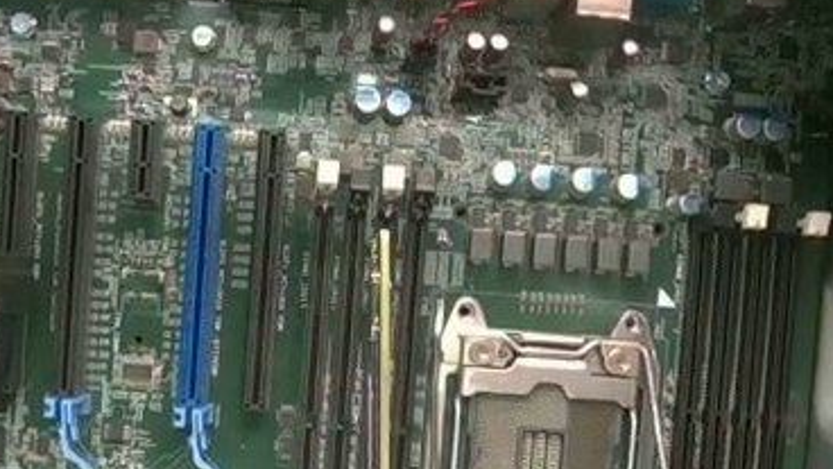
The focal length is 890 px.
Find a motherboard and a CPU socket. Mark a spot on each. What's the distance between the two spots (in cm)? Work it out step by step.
Motherboard: at (315, 304), depth ≈ 29.3 cm
CPU socket: at (537, 463), depth ≈ 29.6 cm
Gap in the image plane ≈ 9.0 cm
Depth gap = 29.6 - 29.3 = 0.3 cm
Straight-line distance = √(gap in the image plane² + depth gap²) = √(9.0² + 0.3²) = 9.0 cm
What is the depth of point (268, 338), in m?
0.293
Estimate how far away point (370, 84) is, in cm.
29.3
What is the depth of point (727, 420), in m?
0.298
